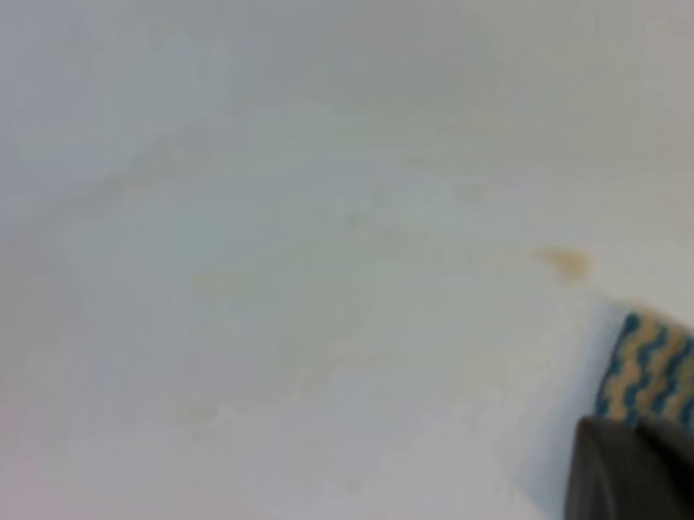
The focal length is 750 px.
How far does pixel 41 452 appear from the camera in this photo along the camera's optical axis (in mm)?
250

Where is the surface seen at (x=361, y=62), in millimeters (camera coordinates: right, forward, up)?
(5, 254, 66)

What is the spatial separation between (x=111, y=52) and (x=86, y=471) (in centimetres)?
14.7

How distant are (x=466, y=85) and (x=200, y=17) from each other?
0.318 ft

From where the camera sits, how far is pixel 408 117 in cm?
25.3

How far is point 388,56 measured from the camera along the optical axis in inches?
9.98

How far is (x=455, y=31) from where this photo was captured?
0.834 feet

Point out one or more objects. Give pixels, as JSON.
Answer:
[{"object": "rag", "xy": [662, 377]}]

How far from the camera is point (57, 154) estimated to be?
267 mm

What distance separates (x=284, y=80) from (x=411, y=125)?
46mm

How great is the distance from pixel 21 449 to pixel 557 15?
23.1 cm

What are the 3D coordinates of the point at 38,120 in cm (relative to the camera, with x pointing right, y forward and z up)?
(-11.1, 27.0, 5.1)

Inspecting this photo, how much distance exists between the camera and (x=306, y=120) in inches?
10.00

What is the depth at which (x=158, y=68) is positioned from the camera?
26.7 centimetres

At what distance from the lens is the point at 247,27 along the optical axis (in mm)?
263
